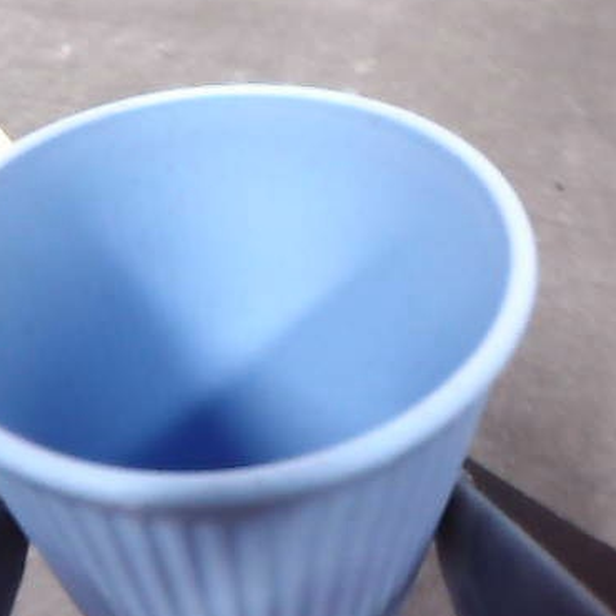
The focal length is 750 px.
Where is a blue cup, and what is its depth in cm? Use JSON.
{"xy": [212, 328], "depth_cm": 13.8}
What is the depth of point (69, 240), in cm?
11.4
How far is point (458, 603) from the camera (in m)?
0.119
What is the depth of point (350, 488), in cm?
6.7
